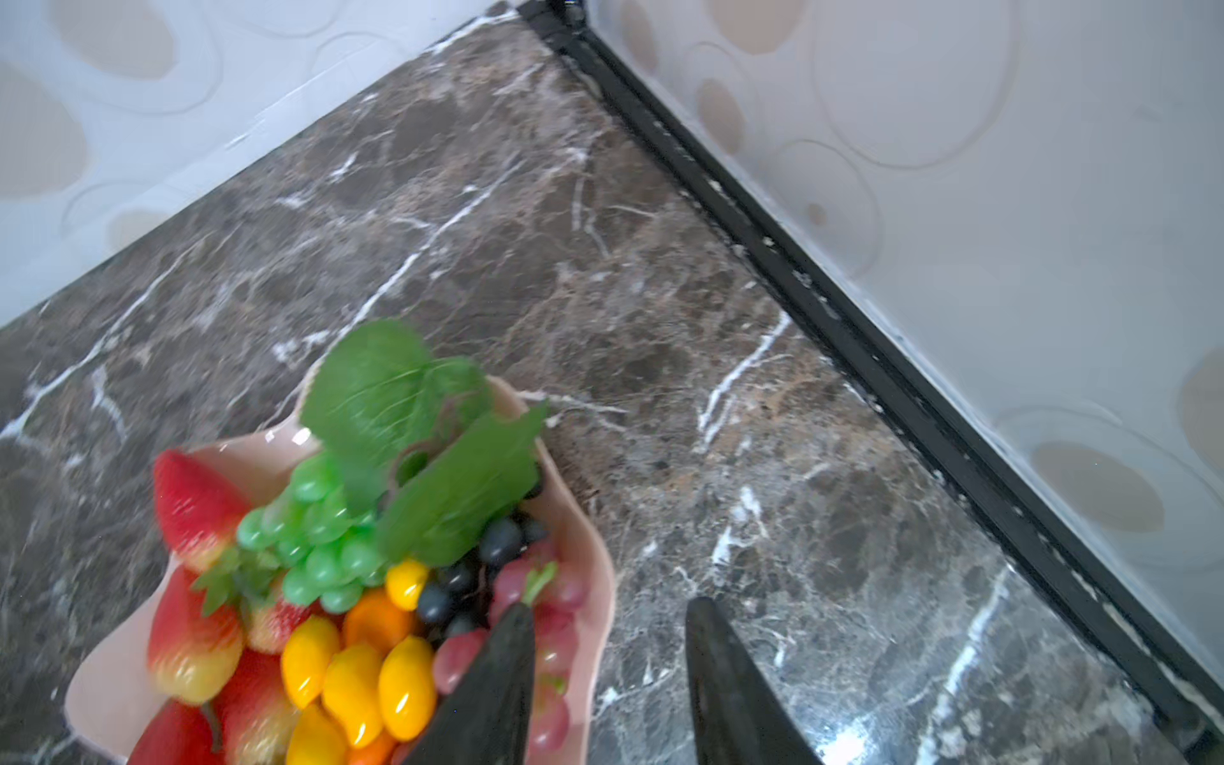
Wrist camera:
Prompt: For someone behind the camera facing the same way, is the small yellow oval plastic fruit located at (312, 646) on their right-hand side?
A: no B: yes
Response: A

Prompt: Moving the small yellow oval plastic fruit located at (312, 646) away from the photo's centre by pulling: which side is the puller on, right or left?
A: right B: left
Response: B

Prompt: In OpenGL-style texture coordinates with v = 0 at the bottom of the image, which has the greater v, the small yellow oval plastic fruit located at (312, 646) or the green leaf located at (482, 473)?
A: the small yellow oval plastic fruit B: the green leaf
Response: B

